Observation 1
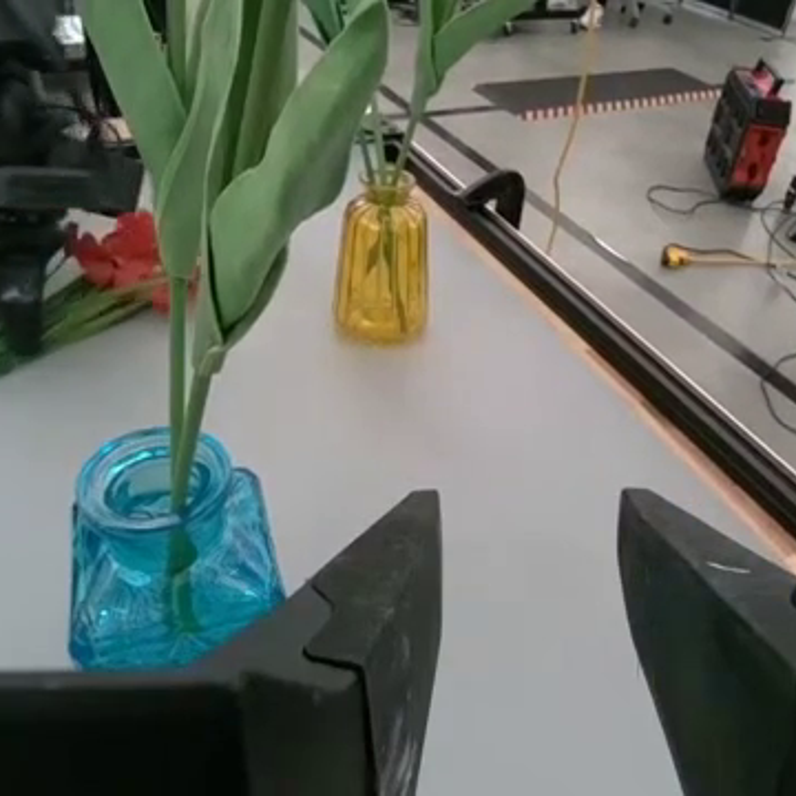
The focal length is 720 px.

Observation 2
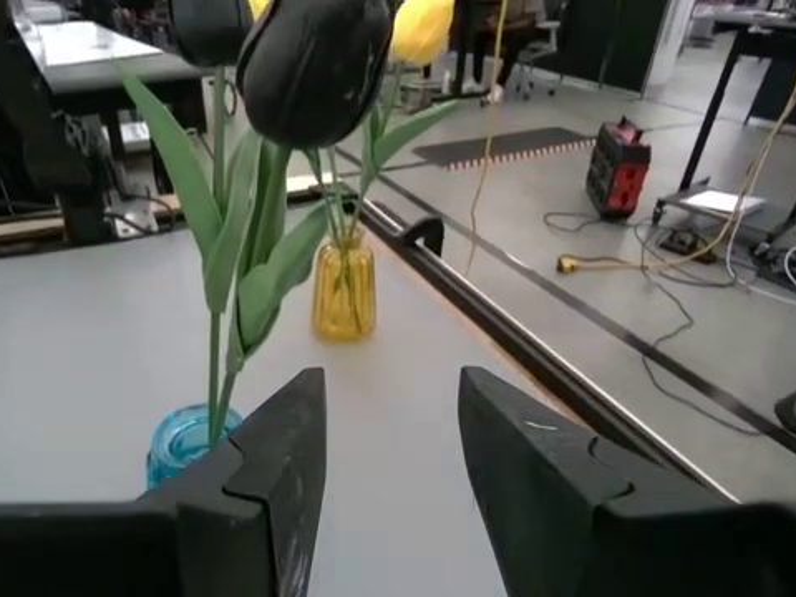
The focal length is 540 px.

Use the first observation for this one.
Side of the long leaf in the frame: left.
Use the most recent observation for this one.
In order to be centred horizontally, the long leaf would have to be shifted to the right.
